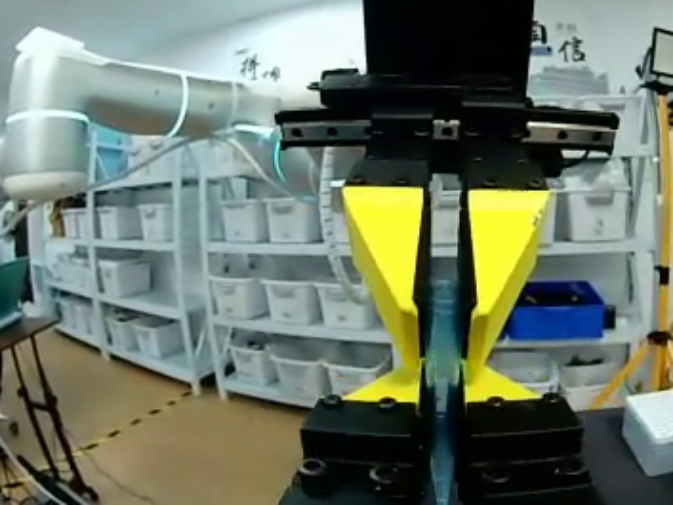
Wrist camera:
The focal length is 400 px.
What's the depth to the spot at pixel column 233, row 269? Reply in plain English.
280 centimeters or so.
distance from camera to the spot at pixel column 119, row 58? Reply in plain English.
Depth: 324 centimeters.
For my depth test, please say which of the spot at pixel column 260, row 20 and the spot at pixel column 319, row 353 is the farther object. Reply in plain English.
The spot at pixel column 260, row 20, I'd say.
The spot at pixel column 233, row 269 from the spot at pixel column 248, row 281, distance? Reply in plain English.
I'd say 68 centimeters.
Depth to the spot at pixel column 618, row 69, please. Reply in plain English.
It's about 170 centimeters away.
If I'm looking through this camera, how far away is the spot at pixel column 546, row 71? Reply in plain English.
About 189 centimeters from the camera.
